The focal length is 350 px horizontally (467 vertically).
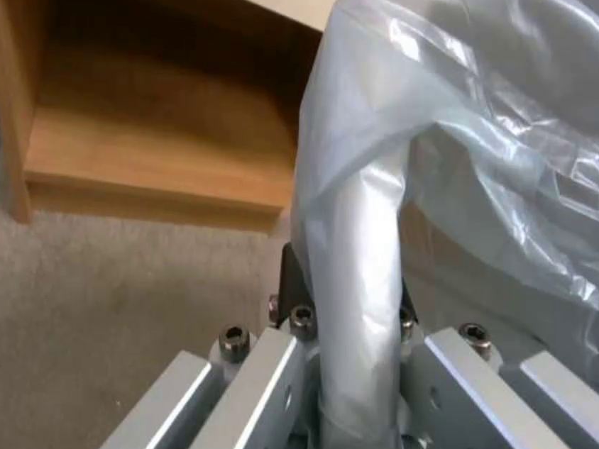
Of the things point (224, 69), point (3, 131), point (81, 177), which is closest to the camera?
point (3, 131)

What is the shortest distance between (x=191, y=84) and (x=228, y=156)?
0.383 feet

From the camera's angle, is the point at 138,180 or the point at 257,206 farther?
the point at 257,206

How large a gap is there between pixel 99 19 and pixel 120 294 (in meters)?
0.320

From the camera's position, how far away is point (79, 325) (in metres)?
0.382

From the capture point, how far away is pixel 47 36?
444 mm

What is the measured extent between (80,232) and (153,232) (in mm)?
86

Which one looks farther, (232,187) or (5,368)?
(232,187)

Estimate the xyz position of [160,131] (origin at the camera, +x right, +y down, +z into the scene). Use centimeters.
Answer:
(-18.7, -9.4, 46.6)

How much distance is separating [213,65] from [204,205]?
0.206 metres

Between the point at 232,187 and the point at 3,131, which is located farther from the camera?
the point at 232,187

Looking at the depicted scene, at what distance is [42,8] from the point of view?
0.407 meters

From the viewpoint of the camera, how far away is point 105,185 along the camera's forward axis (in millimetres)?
399

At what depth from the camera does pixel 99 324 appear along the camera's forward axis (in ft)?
1.284

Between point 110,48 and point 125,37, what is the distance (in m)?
0.033

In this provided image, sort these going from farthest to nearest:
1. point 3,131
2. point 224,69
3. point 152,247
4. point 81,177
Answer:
1. point 224,69
2. point 152,247
3. point 81,177
4. point 3,131

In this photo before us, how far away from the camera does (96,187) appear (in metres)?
0.397

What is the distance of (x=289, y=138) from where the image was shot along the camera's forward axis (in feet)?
1.917

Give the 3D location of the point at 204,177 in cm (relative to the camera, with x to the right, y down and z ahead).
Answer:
(-12.8, -4.7, 46.3)

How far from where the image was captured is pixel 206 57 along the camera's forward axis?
1.921ft

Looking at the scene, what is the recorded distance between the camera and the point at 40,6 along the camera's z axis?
39.5 cm

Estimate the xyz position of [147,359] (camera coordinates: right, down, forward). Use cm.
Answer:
(-17.7, 11.8, 39.8)

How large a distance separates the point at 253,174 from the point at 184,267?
0.458ft
